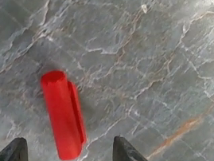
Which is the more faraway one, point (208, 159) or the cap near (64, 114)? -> point (208, 159)
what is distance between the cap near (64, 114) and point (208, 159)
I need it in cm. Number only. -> 8.5
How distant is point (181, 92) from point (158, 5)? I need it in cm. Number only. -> 4.4
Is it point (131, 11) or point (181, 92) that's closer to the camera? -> point (131, 11)
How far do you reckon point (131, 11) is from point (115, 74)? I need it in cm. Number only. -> 2.8
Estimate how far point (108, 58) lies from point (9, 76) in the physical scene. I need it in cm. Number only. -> 4.3
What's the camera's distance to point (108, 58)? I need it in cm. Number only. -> 14.9
